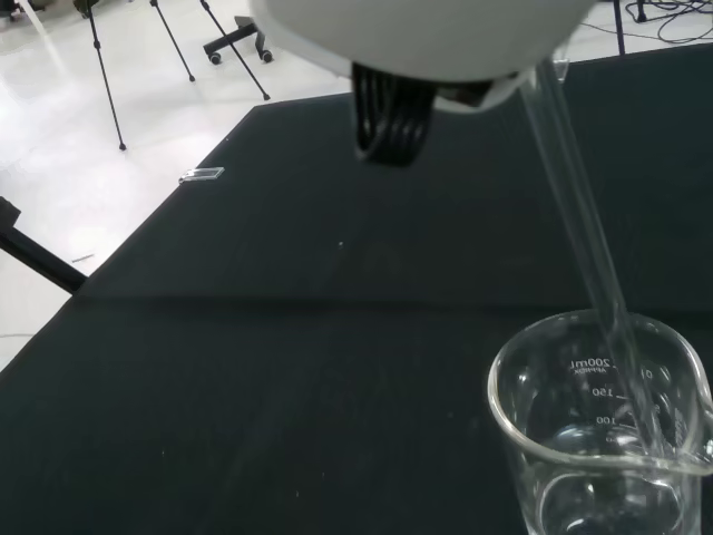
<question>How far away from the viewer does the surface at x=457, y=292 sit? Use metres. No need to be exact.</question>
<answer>about 0.43 metres</answer>
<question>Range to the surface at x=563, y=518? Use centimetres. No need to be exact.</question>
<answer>about 27 centimetres</answer>
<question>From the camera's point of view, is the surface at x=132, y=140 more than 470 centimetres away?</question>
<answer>no</answer>
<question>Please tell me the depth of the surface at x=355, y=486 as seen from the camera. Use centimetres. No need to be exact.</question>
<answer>about 34 centimetres</answer>
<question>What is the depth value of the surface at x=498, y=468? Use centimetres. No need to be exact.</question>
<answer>about 32 centimetres</answer>
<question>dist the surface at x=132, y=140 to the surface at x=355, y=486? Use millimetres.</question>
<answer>about 2862 millimetres</answer>
